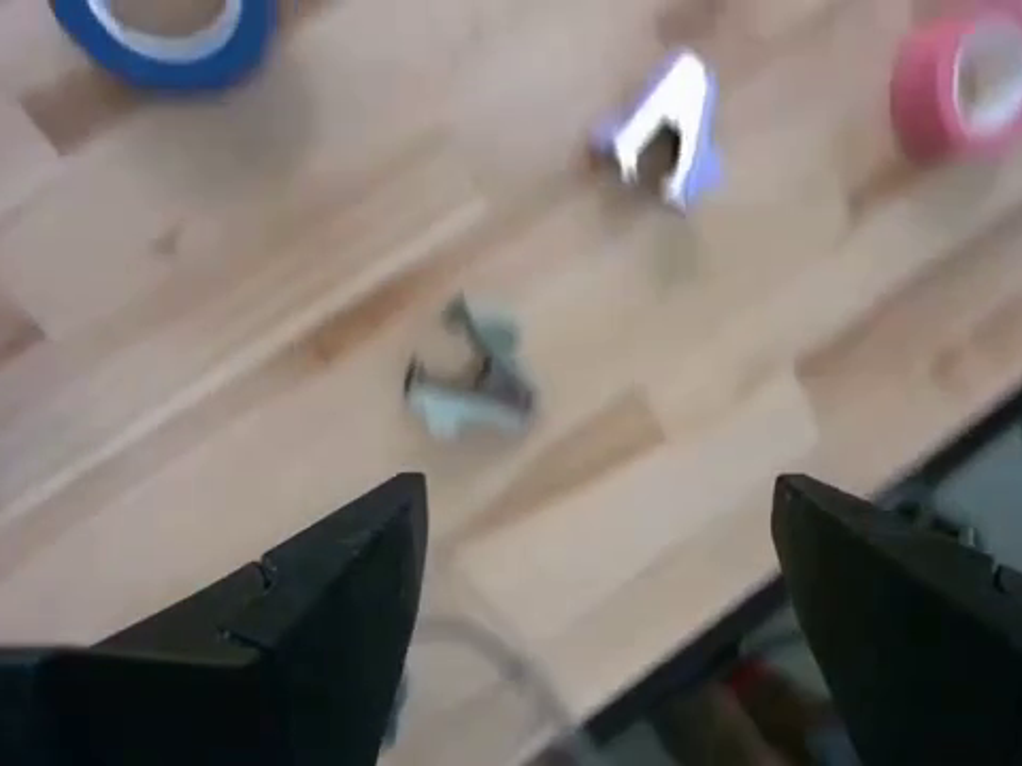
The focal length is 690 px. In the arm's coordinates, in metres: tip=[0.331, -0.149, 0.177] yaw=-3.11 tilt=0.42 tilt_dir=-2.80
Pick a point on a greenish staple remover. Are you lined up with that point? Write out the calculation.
Greenish staple remover: pixel (469, 388)
Going straight down, the gripper lands at: (391, 347)
Error right in the image ≈ 0.027 m
Error up in the image ≈ -0.016 m
Image right, in the arm's axes = (cos(yaw), sin(yaw)) = (cos(-3.11), sin(-3.11)) = (-1.000, -0.032)
Image up, in the arm's axes = (-sin(yaw), cos(yaw)) = (0.032, -1.000)
Move = error right · image right + error up · image up = 0.027 · (-1.000, -0.032) + (-0.016) · (0.032, -1.000) = (-0.028, 0.015) m
Target = tip + move = (0.331, -0.149) + (-0.028, 0.015) = (0.303, -0.134) m
Length of the move = √((-0.028)² + 0.015²) = 0.032 m
Lined up (within 0.02 m)? 0.032 ≥ 0.02, so no
